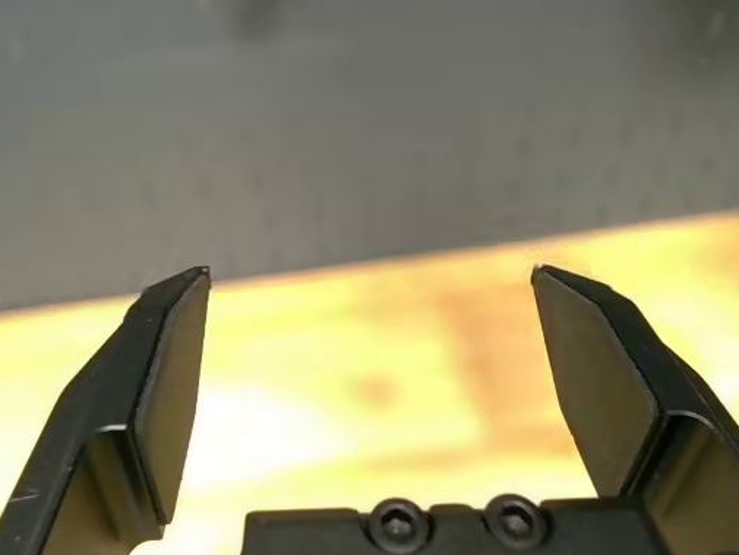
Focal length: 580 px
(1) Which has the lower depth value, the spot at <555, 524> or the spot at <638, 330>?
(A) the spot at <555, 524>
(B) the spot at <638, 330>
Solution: A
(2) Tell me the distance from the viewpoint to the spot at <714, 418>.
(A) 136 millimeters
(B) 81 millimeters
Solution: B
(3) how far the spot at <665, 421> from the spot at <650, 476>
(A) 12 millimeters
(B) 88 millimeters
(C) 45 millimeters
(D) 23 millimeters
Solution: A
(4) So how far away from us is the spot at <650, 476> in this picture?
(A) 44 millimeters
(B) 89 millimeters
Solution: B
